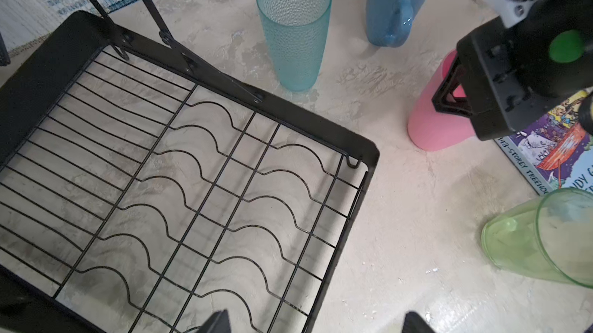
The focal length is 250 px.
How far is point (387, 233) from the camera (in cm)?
30.6
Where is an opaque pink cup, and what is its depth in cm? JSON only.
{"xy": [436, 130], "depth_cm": 29.1}
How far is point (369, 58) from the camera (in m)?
0.373
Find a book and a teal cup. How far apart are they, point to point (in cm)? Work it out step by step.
Book: pixel (557, 155), depth ≈ 31.5 cm
Teal cup: pixel (292, 56), depth ≈ 28.9 cm
Offset in the image plane ≈ 34.9 cm
Depth offset = 31.5 − 28.9 = 2.6 cm
Straight-line distance = √(offset in the image plane² + depth offset²) = √(34.9² + 2.6²) = 35.0 cm
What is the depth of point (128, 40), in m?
0.328
